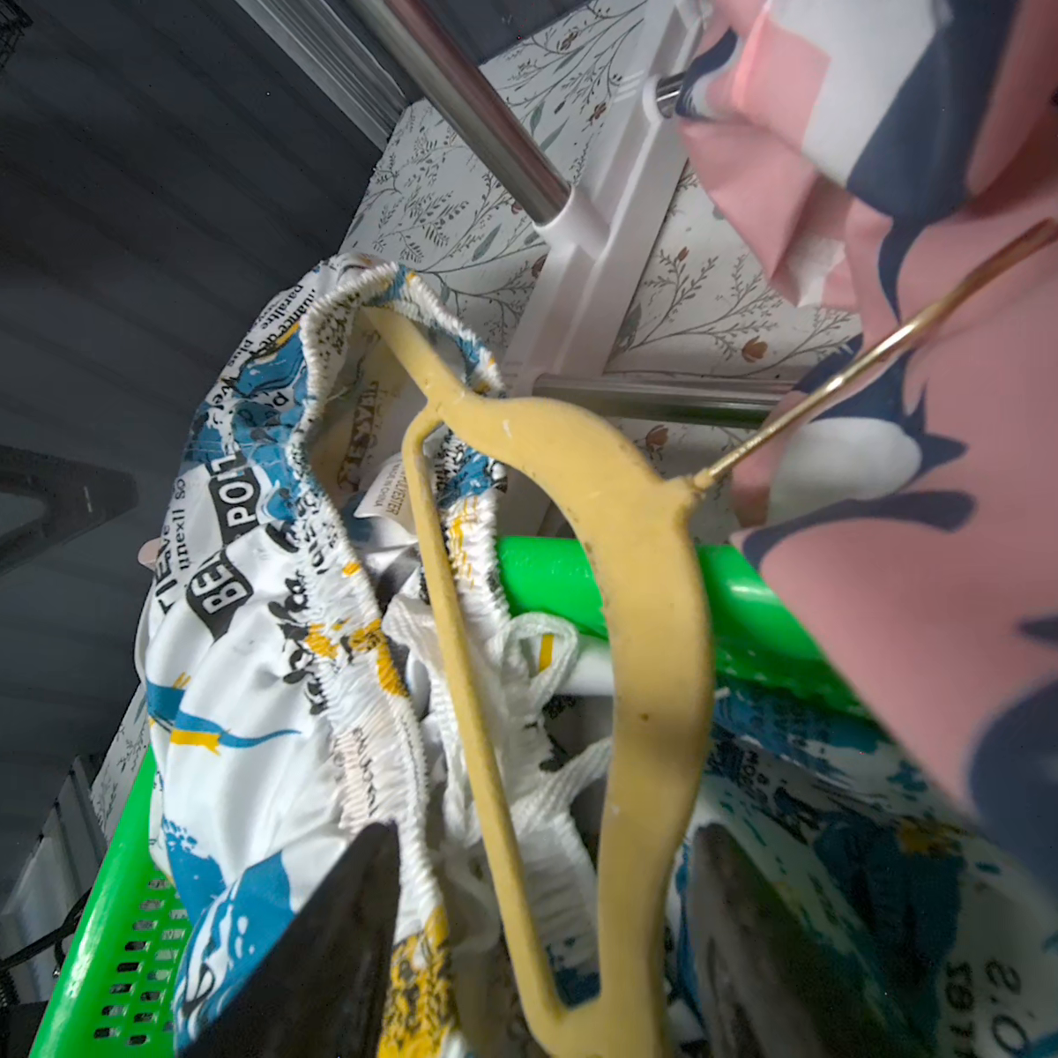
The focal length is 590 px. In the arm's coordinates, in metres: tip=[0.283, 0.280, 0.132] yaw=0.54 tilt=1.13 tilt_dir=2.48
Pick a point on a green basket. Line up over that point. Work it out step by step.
Green basket: pixel (108, 1011)
Spot straight below the gripper: (619, 863)
Offset right in the picture ~ -0.250 m
Offset up in the picture ~ -0.042 m
Picture right, in the arm's axes = (cos(yaw), sin(yaw)) = (cos(0.54), sin(0.54)) = (0.858, 0.514)
Picture up, in the arm's axes = (-sin(yaw), cos(yaw)) = (-0.514, 0.858)
Move = offset right * picture right + offset up * picture up = -0.250 * (0.858, 0.514) + (-0.042) * (-0.514, 0.858) = (-0.193, -0.165) m
New position = tip + move = (0.283, 0.280) + (-0.193, -0.165) = (0.090, 0.115) m
Length of the move = sqrt((-0.193)**2 + (-0.165)**2) = 0.254 m
Lined up already (within 0.02 m)? 0.254 >= 0.02, so no
